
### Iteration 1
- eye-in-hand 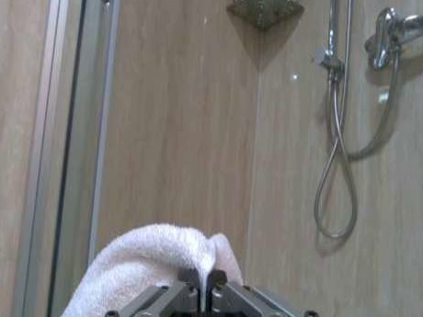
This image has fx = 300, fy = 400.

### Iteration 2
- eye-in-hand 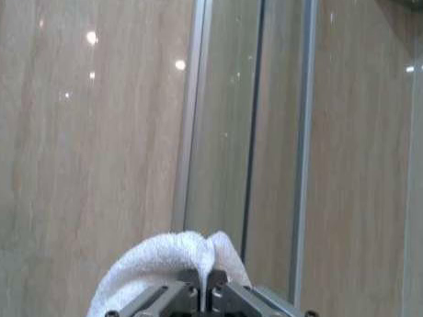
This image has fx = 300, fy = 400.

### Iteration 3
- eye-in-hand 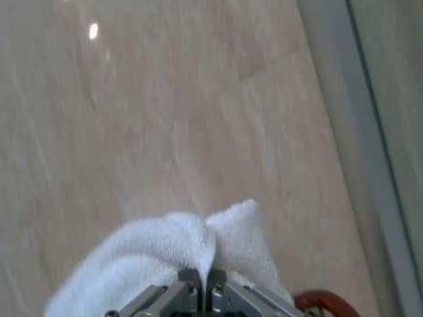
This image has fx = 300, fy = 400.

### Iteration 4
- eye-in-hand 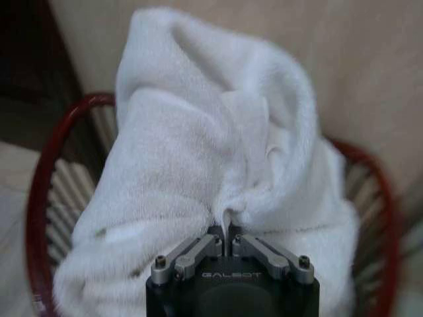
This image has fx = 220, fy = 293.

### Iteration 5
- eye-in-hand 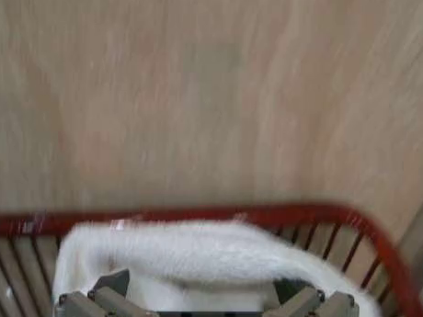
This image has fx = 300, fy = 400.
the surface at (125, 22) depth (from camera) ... 20.0 cm
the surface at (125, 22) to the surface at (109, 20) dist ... 1.0 cm
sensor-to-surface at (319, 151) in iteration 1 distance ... 110.7 cm
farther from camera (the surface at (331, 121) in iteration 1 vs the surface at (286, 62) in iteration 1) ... the surface at (286, 62) in iteration 1
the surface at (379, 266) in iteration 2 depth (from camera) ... 111.1 cm
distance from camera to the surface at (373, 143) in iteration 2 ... 114.8 cm
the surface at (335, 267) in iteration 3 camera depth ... 35.4 cm
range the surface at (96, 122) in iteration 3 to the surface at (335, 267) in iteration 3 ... 29.6 cm
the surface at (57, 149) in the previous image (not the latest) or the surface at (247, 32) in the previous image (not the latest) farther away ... the surface at (57, 149) in the previous image (not the latest)
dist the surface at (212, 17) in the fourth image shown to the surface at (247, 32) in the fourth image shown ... 4.3 cm
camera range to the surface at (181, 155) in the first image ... 114.6 cm
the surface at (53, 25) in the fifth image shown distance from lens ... 19.3 cm
